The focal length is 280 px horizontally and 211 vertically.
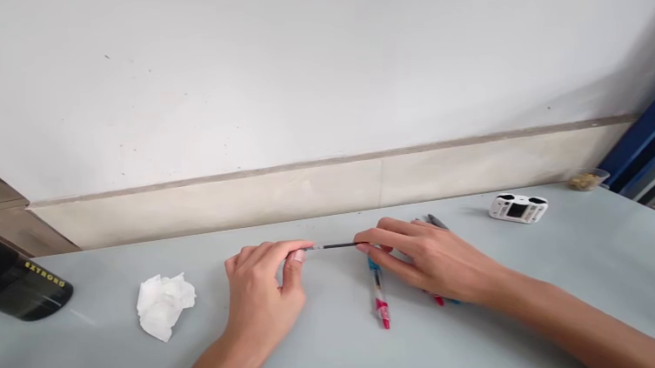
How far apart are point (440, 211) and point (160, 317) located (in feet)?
1.445

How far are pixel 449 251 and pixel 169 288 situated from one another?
1.117 ft

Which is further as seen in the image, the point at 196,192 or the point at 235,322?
the point at 196,192

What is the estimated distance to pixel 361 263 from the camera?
37.5cm

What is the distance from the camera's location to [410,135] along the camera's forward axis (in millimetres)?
437

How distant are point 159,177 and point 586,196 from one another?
656mm

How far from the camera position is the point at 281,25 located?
322 millimetres

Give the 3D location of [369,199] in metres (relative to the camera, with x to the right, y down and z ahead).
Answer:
(0.068, 0.034, 0.495)

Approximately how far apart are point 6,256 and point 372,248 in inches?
17.89

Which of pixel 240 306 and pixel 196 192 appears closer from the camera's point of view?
pixel 240 306

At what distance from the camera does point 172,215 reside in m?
0.450

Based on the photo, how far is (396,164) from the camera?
45.5 cm

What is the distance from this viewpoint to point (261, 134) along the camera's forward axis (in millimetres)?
384

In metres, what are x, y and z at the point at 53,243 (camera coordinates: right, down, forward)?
(-0.831, 0.238, 0.677)

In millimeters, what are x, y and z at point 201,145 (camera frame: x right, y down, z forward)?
(-183, -76, 378)

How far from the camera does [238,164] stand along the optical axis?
413 mm

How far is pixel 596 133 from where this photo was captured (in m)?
0.486

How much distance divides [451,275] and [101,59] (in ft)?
1.599

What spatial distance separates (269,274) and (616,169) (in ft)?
1.824

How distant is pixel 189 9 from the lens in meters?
0.286
